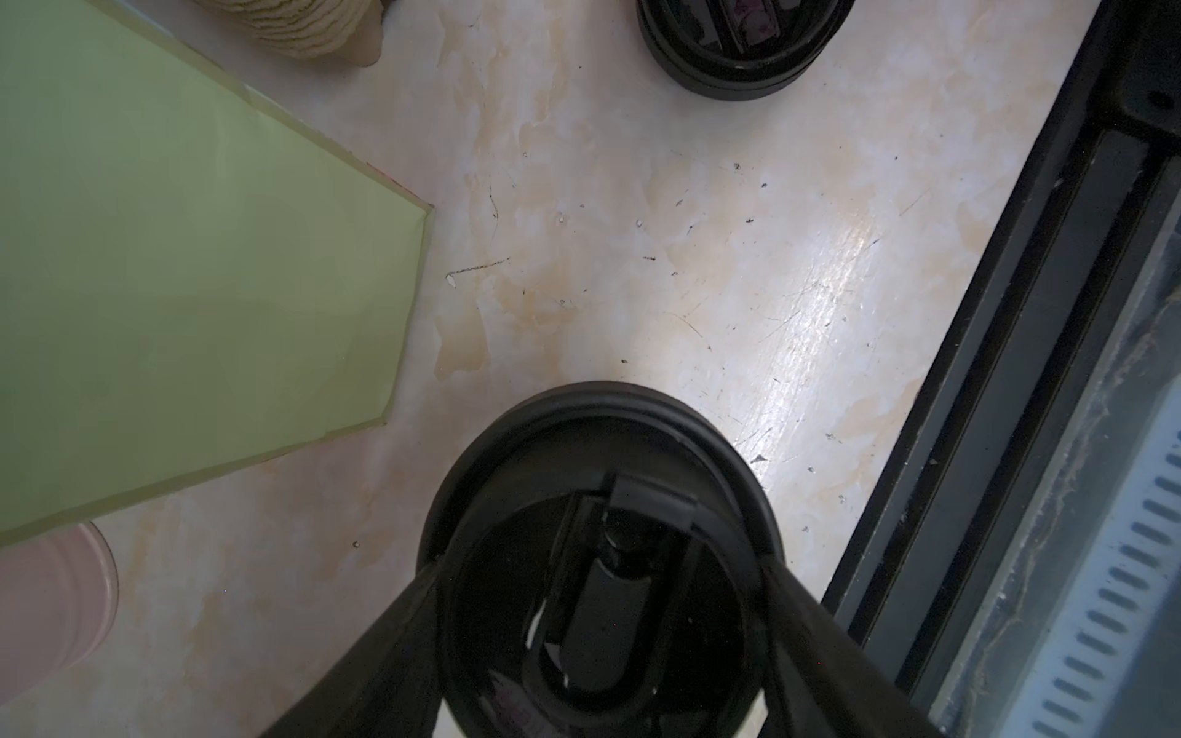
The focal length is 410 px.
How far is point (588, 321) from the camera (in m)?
0.21
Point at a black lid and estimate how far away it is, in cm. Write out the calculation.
Position in the image: (735, 50)
Edges: (649, 50), (821, 50)
Span in pixels = 821 - 649 = 172 px
Real span: about 7.0 cm
Depth = focal length * real span / span in pixels = 410 * 7.0 / 172 = 16.7 cm
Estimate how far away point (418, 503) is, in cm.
22.1
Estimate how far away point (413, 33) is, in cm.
21.5
